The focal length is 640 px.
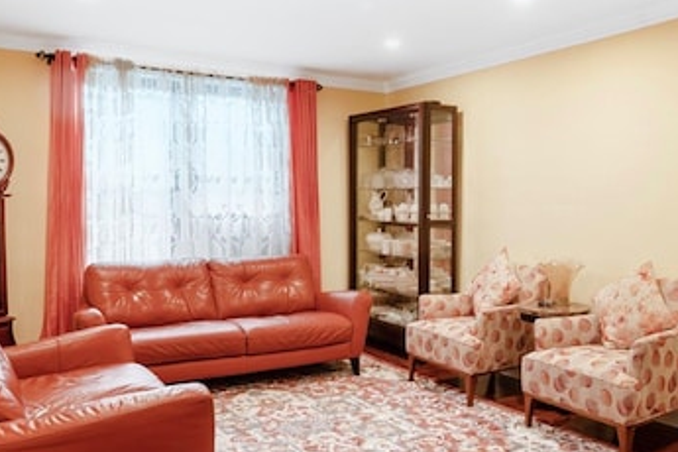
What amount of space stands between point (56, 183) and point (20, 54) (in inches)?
39.5

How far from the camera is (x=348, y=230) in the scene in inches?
255

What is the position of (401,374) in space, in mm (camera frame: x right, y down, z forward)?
(509, 1163, 5064)

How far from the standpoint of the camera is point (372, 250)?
20.8 ft

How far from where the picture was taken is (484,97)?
5355 millimetres

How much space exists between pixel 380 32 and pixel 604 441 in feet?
10.3

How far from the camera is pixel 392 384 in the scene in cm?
478

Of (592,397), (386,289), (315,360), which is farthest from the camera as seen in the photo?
(386,289)

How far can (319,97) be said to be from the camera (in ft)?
20.6

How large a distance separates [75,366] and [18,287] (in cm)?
176

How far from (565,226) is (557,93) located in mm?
1000

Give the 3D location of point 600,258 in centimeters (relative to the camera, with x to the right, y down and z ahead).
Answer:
(181, 23, 429)

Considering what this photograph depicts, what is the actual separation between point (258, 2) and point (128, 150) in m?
1.94

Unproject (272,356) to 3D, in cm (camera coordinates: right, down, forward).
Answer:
(-47, 96, 486)

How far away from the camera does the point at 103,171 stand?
5.37 meters

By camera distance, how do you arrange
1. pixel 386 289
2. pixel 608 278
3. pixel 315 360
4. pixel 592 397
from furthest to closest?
pixel 386 289 → pixel 315 360 → pixel 608 278 → pixel 592 397

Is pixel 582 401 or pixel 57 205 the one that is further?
pixel 57 205

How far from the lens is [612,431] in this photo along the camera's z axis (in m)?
3.72

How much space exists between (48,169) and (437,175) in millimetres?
3092

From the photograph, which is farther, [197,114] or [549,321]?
[197,114]

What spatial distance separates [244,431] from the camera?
3890mm

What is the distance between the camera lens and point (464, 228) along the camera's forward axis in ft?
18.3
